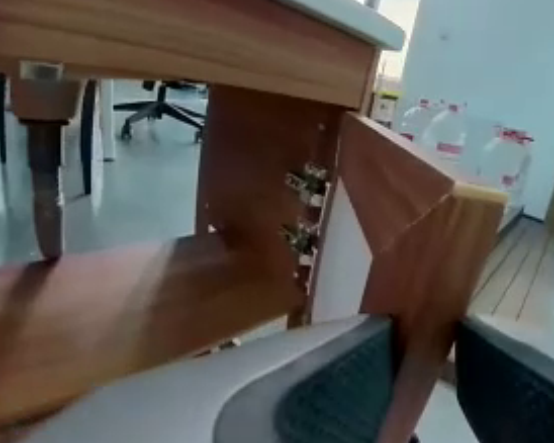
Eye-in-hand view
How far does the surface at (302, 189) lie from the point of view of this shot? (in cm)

39.1 cm.

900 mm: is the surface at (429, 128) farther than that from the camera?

Yes.

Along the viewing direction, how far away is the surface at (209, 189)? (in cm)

64.0 cm.

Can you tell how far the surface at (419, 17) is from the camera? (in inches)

92.8 in.

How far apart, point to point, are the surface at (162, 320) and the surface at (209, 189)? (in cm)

31.6 cm.

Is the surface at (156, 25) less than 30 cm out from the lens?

Yes.

